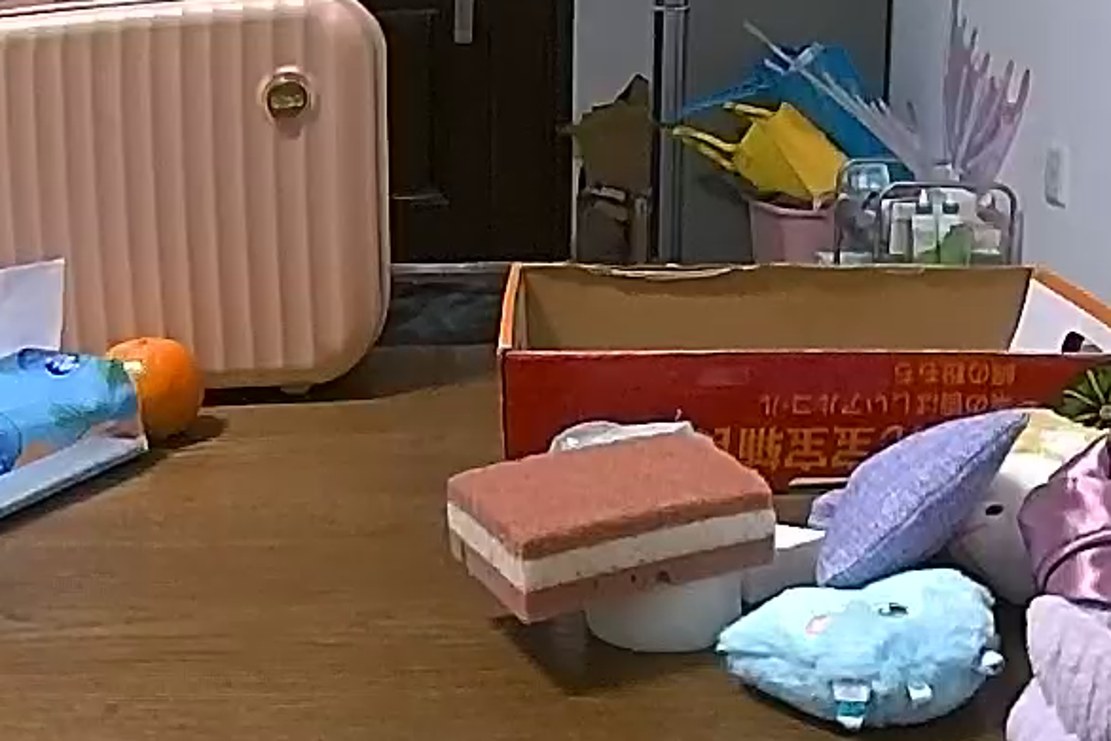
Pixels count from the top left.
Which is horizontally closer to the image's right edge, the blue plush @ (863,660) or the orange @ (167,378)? the blue plush
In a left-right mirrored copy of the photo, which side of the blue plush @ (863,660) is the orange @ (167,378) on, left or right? right
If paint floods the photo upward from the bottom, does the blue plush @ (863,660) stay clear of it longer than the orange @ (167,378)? no
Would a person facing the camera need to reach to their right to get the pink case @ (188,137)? yes
